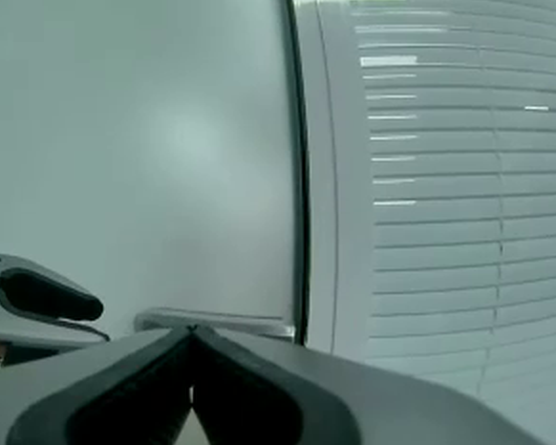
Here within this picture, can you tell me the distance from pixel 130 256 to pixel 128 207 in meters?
0.06

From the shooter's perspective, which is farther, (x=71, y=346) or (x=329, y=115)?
(x=329, y=115)

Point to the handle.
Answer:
[216,321]

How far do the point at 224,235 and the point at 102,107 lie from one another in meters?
0.21

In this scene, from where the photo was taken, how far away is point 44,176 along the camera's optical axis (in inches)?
11.53

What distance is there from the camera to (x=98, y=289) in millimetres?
301

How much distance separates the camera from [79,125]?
286mm

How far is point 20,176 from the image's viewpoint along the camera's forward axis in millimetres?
294

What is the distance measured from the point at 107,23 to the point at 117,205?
24.5 centimetres

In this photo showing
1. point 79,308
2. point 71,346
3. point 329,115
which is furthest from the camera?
point 329,115

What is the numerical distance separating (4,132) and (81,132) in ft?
0.53

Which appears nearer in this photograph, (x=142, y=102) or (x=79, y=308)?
(x=79, y=308)

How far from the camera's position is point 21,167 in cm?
29.3

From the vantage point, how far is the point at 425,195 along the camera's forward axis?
0.920ft

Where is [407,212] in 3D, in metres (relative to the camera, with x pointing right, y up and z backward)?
(0.125, 0.007, -0.282)

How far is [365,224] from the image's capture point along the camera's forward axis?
27.1 cm

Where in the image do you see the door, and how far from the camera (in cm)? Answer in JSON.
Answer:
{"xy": [123, 77], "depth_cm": 28.1}

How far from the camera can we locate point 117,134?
0.29 metres

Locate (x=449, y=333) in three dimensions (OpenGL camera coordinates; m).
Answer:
(0.182, -0.116, -0.294)
